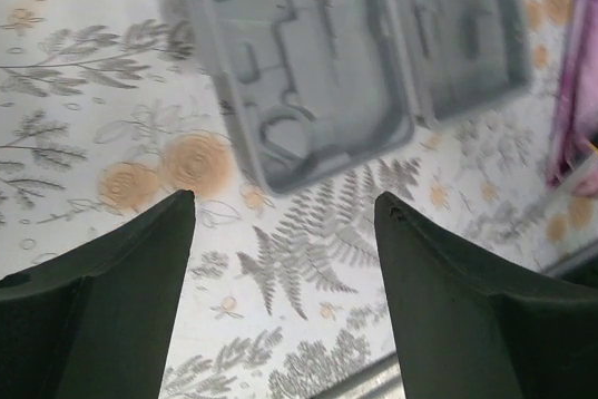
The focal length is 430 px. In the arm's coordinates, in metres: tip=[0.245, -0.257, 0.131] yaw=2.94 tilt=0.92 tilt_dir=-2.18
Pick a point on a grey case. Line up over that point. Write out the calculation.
Grey case: pixel (359, 13)
Going straight down, the gripper lands at: (192, 167)
Offset right in the image ≈ 0.111 m
Offset up in the image ≈ 0.100 m
Image right, in the arm's axes = (cos(yaw), sin(yaw)) = (cos(2.94), sin(2.94)) = (-0.980, 0.200)
Image up, in the arm's axes = (-sin(yaw), cos(yaw)) = (-0.200, -0.980)
Move = offset right * image right + offset up * image up = 0.111 * (-0.980, 0.200) + 0.100 * (-0.200, -0.980) = (-0.129, -0.076) m
Target = tip + move = (0.245, -0.257) + (-0.129, -0.076) = (0.116, -0.333) m
Distance to move = sqrt((-0.129)^2 + (-0.076)^2) = 0.150 m
Lined up before moving (within 0.02 m)? 0.150 >= 0.02, so no
